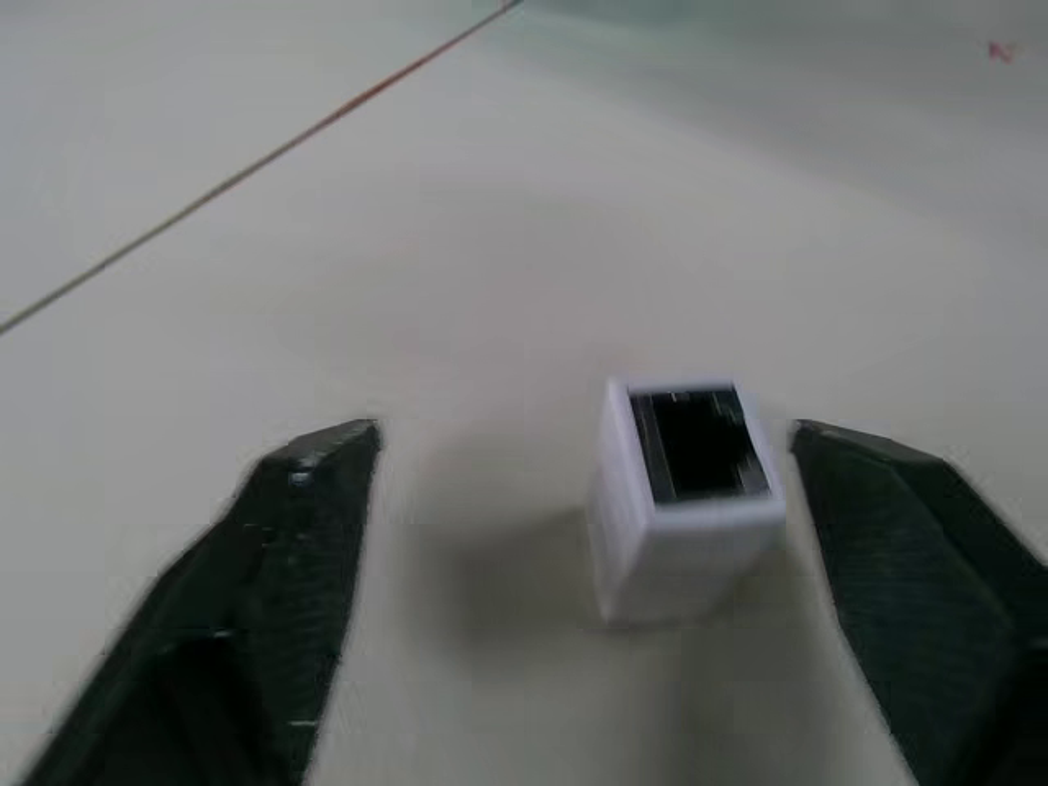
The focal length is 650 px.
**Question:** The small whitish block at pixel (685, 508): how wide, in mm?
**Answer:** 28mm

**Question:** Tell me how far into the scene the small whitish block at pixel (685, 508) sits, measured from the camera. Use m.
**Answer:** 0.080m

